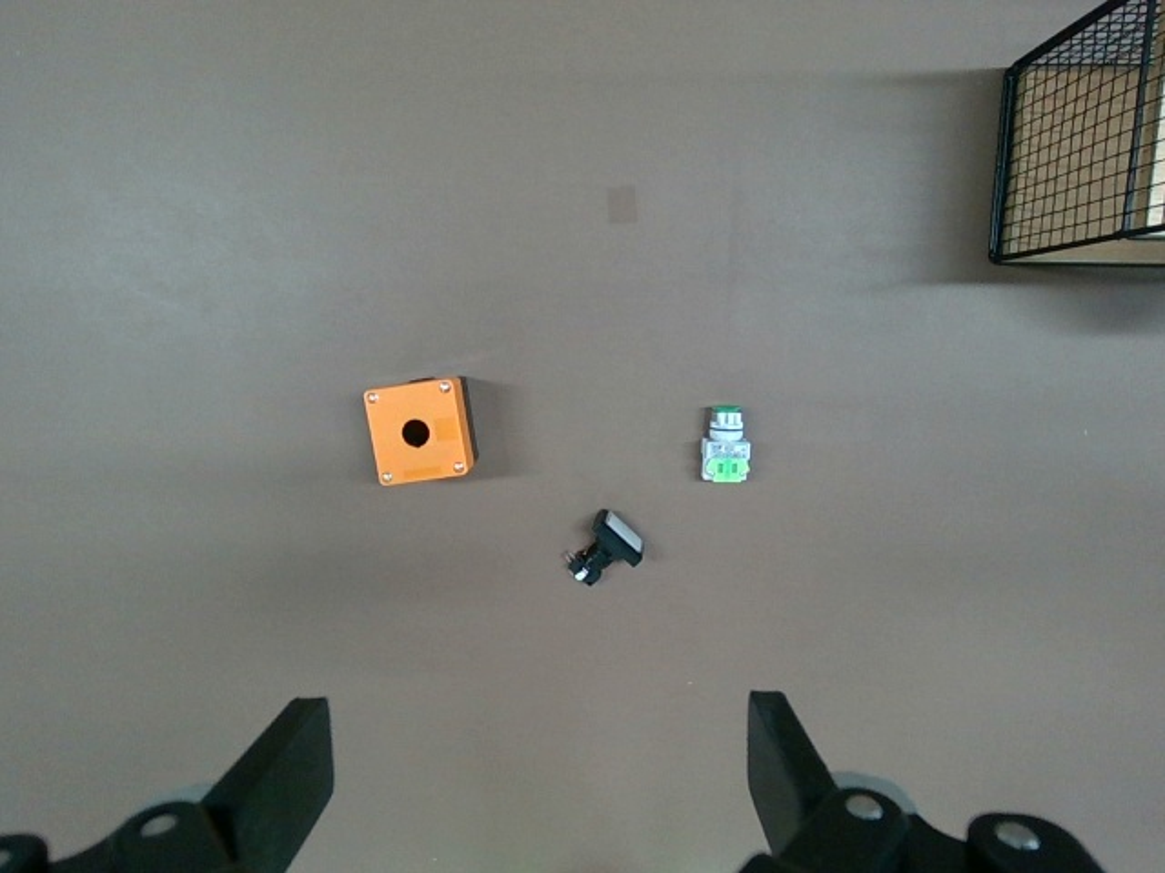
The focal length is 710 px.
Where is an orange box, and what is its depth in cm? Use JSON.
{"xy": [419, 419], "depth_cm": 55.1}
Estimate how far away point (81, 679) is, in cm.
64.8
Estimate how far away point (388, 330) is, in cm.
60.1
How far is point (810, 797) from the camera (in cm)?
11.3
